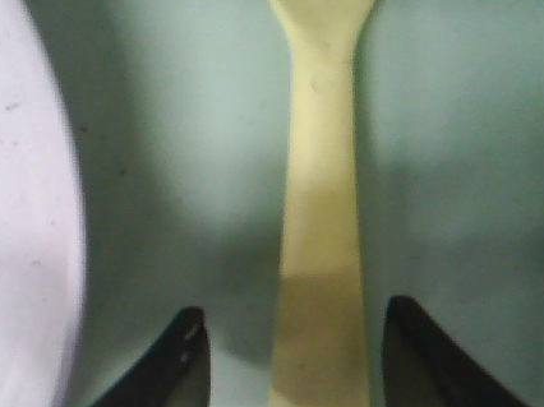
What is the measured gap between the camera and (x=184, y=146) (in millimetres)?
134

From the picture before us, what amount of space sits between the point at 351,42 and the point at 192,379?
7.0 centimetres

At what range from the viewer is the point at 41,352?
123 mm

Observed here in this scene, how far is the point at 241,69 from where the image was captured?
131mm

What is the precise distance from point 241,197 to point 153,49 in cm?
3.6

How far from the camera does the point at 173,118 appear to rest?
133 millimetres

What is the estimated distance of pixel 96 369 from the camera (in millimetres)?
142

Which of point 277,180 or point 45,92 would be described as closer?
point 45,92

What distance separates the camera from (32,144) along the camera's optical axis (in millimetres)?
123

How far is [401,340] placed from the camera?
101 mm

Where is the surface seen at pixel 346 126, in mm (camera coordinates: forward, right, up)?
(124, 15, 15)

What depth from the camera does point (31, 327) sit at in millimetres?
128

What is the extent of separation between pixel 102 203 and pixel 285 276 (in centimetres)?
4.2

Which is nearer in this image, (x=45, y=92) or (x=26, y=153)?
(x=45, y=92)

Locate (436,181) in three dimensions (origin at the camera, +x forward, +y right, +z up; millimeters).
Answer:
(130, 34, 5)

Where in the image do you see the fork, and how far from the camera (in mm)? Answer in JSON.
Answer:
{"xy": [321, 207], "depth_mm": 125}
